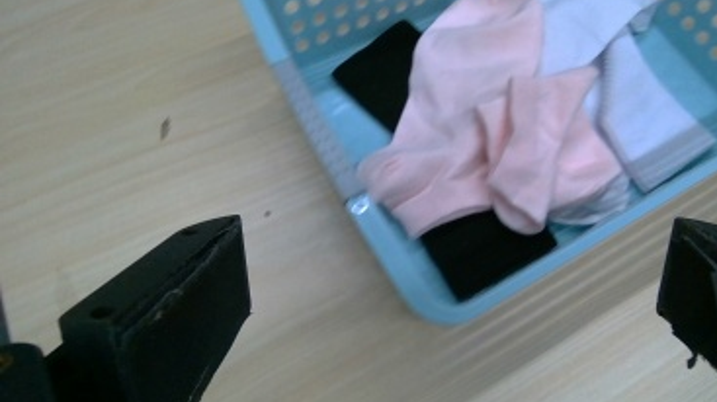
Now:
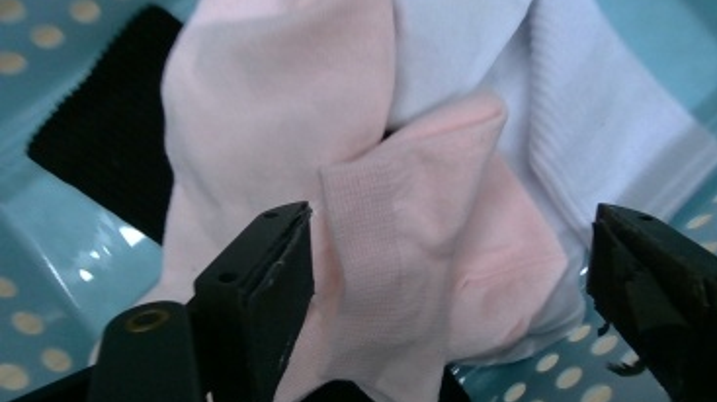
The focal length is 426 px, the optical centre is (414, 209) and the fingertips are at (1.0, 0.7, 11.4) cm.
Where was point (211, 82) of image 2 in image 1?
[442, 51]
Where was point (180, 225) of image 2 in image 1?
[409, 115]
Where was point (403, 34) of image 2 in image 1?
[544, 42]
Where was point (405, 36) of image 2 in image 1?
[545, 43]
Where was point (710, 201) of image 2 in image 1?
[705, 162]
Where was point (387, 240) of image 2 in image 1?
[533, 121]
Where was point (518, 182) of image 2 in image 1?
[594, 132]
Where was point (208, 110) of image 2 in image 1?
[438, 62]
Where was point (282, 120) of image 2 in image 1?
[479, 70]
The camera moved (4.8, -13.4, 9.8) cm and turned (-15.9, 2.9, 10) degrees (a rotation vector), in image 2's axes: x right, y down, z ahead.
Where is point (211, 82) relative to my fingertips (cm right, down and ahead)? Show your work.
Match in image 1: (442, 51)
Lens distortion: small
Corrected for the turn = (442, 51) rotated by (15.9, -2.9, -10) degrees = (379, -104)
Disparity in y = -104 - 82 = -186 px
Pixels from centre = -104 - 209 = -313 px
Depth = (focal length * move down - pixels from centre * move ahead) / disparity = (426 * (-13.4) - (-313) * 9.8) / (-186) = (-5708.4 - (-3067.4)) / (-186) = -2641 / (-186) = 14.2 cm
Right of the camera = (x - centre x) * depth / focal length = (211 - 414) * 14.2 / 426 = -6.8 cm
Down from the camera = (y - centre y) * depth / focal length = (82 - 209) * 14.2 / 426 = -4.2 cm
From the fingertips = (right, down, depth) - fingertips = (-6.8, -4.2, 14.2) - (1.0, 0.7, 11.4) = (-7.8, -4.9, 2.8) cm
Would the fingertips close on that exact spot? no
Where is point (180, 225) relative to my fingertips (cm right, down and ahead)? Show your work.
Match in image 1: (409, 115)
Lens distortion: small
Corrected for the turn = (409, 115) rotated by (15.9, -2.9, -10) degrees = (356, -16)
Disparity in y = -16 - 225 = -241 px
Pixels from centre = -16 - 209 = -225 px
Depth = (focal length * move down - pixels from centre * move ahead) / disparity = (426 * (-13.4) - (-225) * 9.8) / (-241) = (-5708.4 - (-2205)) / (-241) = -3503.4 / (-241) = 14.5 cm
Right of the camera = (x - centre x) * depth / focal length = (180 - 414) * 14.5 / 426 = -8.0 cm
Down from the camera = (y - centre y) * depth / focal length = (225 - 209) * 14.5 / 426 = 0.5 cm
From the fingertips = (right, down, depth) - fingertips = (-8.0, 0.5, 14.5) - (1.0, 0.7, 11.4) = (-9.0, -0.2, 3.1) cm
Would the fingertips close on that exact spot? no
